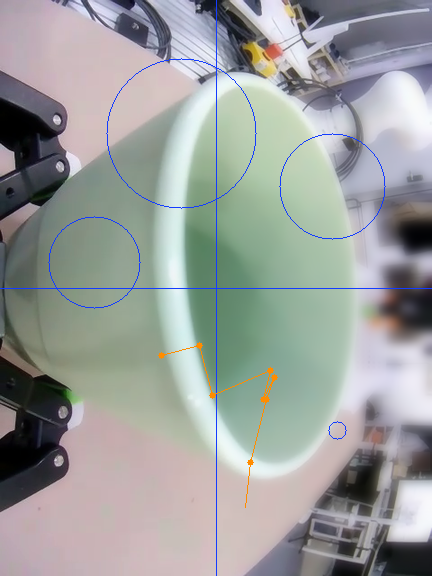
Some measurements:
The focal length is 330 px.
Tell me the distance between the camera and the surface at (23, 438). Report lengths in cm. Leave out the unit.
8
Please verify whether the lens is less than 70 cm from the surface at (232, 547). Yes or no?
yes
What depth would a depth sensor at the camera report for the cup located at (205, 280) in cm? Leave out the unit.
13
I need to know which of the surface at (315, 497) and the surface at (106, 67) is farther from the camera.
surface at (315, 497)
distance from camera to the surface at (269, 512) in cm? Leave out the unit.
36
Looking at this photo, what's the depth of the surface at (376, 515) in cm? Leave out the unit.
203
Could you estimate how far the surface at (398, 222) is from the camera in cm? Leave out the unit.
331
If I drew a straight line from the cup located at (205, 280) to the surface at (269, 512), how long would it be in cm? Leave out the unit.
38
